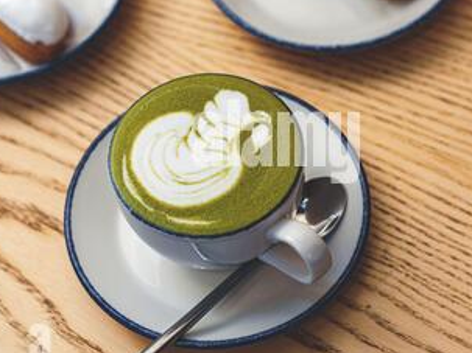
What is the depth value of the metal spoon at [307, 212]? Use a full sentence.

Along the camera's viewing axis, the metal spoon at [307, 212] is 650 mm out.

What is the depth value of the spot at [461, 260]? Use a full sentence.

Along the camera's viewing axis, the spot at [461, 260] is 650 mm out.

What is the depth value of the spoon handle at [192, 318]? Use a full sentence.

Along the camera's viewing axis, the spoon handle at [192, 318] is 614 mm out.

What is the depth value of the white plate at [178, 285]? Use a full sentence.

Along the camera's viewing axis, the white plate at [178, 285] is 640 mm out.

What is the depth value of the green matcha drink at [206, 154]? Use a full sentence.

Along the camera's viewing axis, the green matcha drink at [206, 154] is 608 mm out.

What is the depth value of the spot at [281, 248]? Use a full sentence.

Along the camera's viewing axis, the spot at [281, 248] is 609 mm out.

